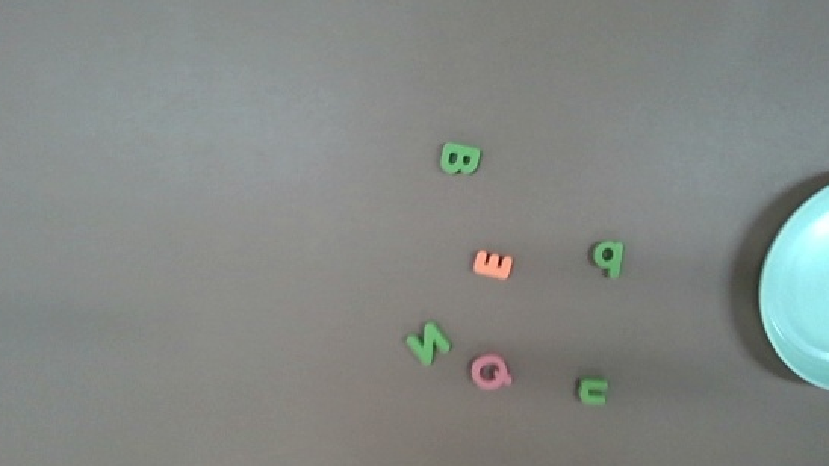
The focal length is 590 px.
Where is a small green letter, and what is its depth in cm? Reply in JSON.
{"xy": [459, 159], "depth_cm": 50.1}
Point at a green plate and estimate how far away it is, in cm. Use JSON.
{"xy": [828, 283], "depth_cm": 52.3}
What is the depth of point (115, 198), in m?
0.52
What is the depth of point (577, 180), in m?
0.51
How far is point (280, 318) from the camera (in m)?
0.54
